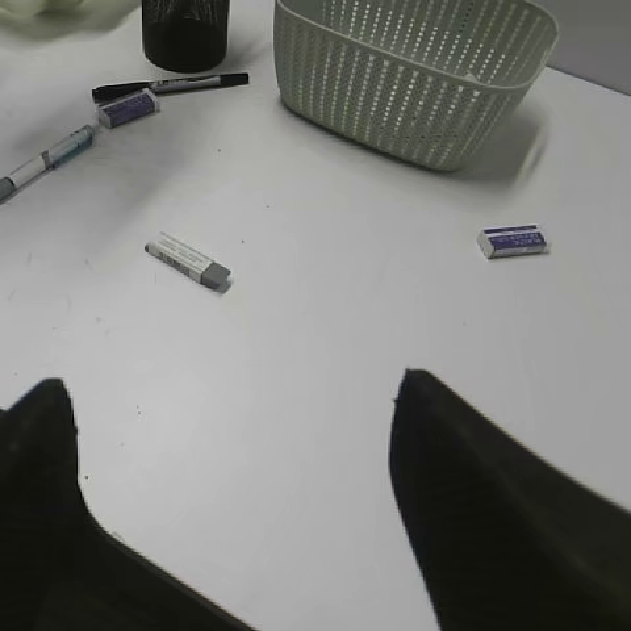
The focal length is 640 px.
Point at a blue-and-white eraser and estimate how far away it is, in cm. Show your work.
Pixel: (521, 239)
Opposite edges: (479, 244), (544, 238)
Size in the image = √((544 - 479)² + (244 - 238)²) = 65 px
Real size ≈ 4.6 cm
Distance = focal length × real size / size in the image = 640 × 4.6 / 65 = 45.3 cm
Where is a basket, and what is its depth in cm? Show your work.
Pixel: (416, 79)
Opposite edges: (279, 85), (531, 85)
Size in the image = 531 - 279 = 252 px
Real size ≈ 18.8 cm
Distance = focal length × real size / size in the image = 640 × 18.8 / 252 = 47.7 cm
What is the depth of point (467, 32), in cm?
55.4
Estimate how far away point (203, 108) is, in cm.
53.7
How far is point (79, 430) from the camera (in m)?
0.352
